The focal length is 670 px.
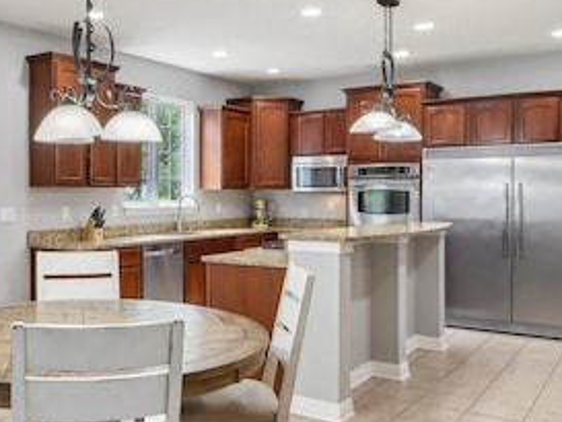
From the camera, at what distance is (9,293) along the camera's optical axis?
487 centimetres

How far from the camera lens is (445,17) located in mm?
5200

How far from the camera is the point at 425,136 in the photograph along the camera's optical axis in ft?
22.4

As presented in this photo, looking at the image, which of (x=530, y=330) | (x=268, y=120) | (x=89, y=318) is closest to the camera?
(x=89, y=318)

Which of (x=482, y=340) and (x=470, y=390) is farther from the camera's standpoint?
(x=482, y=340)

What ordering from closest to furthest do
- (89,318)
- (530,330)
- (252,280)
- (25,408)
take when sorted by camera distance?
(25,408) < (89,318) < (252,280) < (530,330)

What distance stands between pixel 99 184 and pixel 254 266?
2021mm

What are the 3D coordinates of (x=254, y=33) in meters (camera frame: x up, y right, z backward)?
(1.47, -0.24, -5.52)

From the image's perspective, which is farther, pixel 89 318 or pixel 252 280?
pixel 252 280

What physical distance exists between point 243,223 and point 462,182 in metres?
2.69

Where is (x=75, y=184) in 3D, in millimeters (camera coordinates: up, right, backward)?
(216, -1668, -5211)

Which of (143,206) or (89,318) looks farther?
(143,206)

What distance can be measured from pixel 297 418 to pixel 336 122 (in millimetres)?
4232

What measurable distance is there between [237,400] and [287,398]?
19 centimetres

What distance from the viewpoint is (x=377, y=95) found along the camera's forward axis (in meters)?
6.96

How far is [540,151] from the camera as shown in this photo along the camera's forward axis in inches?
248

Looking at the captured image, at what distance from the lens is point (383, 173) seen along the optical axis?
703 centimetres

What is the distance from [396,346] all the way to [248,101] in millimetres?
3883

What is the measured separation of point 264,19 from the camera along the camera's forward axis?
16.6 ft

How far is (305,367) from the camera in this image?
4006 millimetres

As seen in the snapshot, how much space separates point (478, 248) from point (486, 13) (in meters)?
2.25

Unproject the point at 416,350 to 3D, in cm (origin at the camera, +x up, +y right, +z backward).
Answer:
(-109, 103, -558)

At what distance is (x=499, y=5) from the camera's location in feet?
16.1
